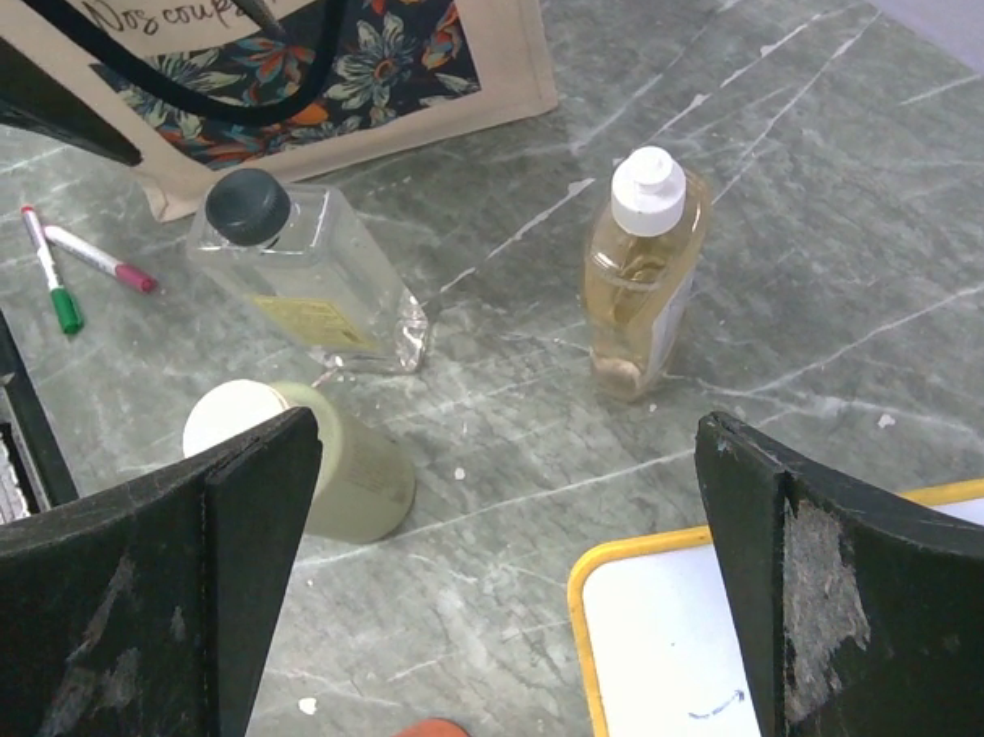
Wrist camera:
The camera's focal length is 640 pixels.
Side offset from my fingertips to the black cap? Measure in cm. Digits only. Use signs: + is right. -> -12.6
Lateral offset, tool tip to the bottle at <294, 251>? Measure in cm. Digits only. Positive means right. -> -10.8
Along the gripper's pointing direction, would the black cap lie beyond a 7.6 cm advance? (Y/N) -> Y
